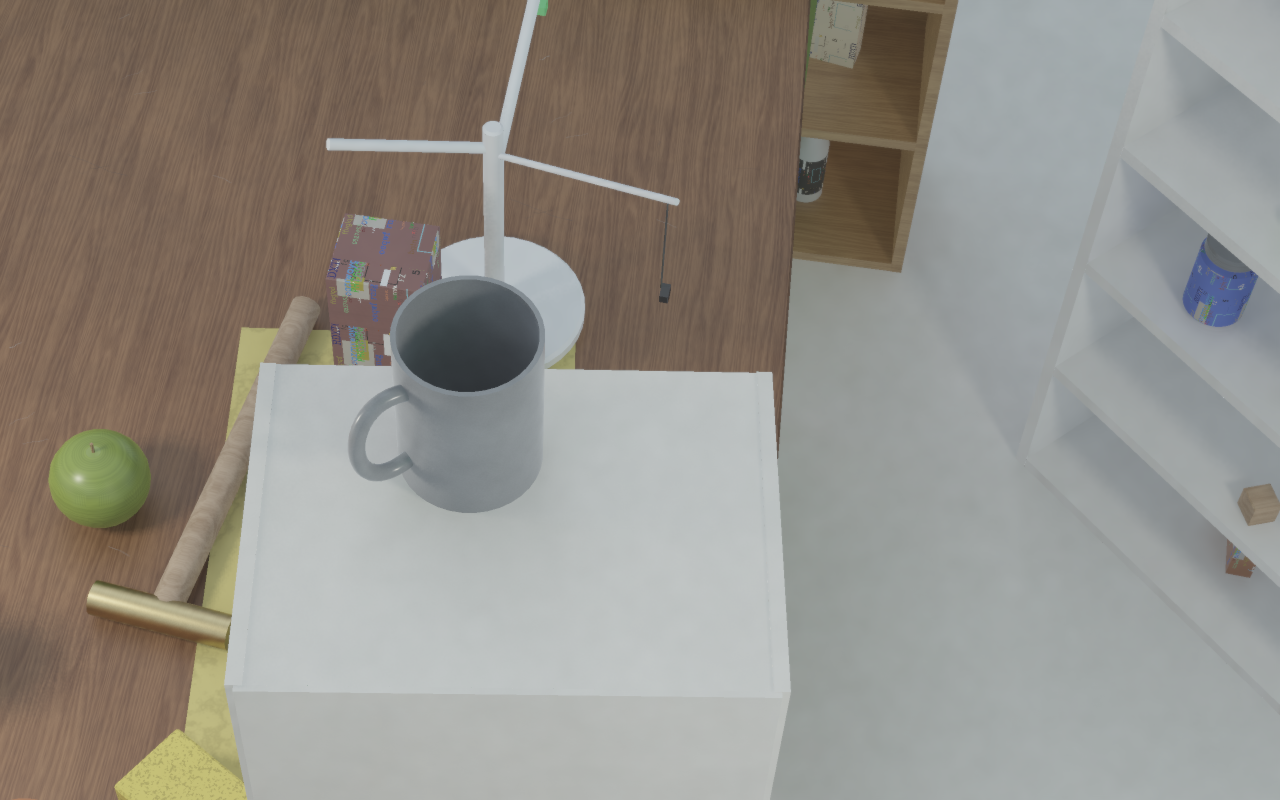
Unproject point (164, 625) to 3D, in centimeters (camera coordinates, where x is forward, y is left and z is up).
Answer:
(169.9, 35.4, -16.8)

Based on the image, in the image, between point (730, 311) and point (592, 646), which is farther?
point (730, 311)

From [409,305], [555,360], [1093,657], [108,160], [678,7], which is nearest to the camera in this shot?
[409,305]

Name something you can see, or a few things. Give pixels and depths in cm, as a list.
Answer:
- mug [455, 428]: 124.1 cm

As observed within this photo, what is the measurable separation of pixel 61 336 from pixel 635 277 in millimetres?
482

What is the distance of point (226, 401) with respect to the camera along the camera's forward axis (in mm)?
1851

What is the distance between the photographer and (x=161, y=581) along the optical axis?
172.0cm

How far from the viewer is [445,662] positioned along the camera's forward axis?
124.7cm

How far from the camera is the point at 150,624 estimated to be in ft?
5.58

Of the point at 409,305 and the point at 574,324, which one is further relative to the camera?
the point at 574,324

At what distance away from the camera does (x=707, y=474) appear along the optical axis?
52.37 inches

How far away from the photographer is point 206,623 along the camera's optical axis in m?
1.70

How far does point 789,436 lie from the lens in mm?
2811

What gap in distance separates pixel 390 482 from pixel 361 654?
4.54 inches

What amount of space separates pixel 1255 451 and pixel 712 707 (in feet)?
4.88

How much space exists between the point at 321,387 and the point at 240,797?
1.261 ft

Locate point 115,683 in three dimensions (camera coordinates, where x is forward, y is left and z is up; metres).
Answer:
(1.691, 0.389, -0.210)

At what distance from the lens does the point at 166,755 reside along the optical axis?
1.61 meters
